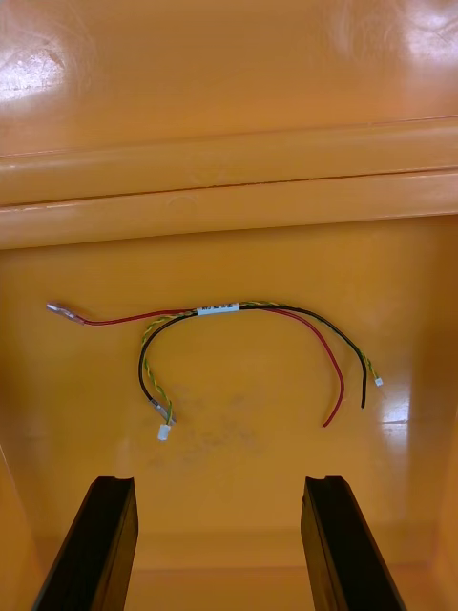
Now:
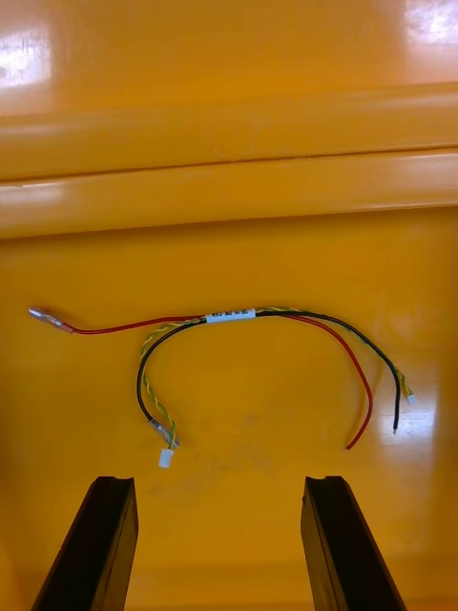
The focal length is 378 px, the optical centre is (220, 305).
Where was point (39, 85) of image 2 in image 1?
[55, 117]
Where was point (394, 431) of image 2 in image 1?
[362, 410]
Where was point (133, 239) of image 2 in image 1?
[134, 243]
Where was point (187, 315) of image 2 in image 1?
[182, 308]
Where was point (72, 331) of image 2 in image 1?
[84, 323]
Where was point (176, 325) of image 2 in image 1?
[172, 317]
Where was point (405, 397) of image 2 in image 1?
[373, 380]
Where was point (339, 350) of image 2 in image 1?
[313, 339]
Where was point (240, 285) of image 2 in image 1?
[226, 283]
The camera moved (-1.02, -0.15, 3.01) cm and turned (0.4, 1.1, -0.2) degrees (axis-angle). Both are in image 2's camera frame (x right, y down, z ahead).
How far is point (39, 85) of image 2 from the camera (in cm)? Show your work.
Match in image 1: (55, 117)
Lens distortion: small
Without the rotation = (55, 117) rotated by (-0.4, -1.1, 0.2) degrees = (48, 118)
Disparity in y = 118 - 85 = 33 px
Pixels from centre = 118 - 305 = -187 px
Depth = (focal length * move down - pixels from centre * move ahead) / disparity = (378 * (-0.15) - (-187) * 3.01) / 33 = (-56.7 - (-562.87)) / 33 = 506.17 / 33 = 15.3 cm
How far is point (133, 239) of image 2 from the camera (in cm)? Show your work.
Match in image 1: (134, 243)
Lens distortion: small
Without the rotation = (134, 243) rotated by (-0.4, -1.1, 0.2) degrees = (127, 245)
Disparity in x = 127 - 133 = -6 px, too small to triangulate
Estimated depth: about 17.2 cm
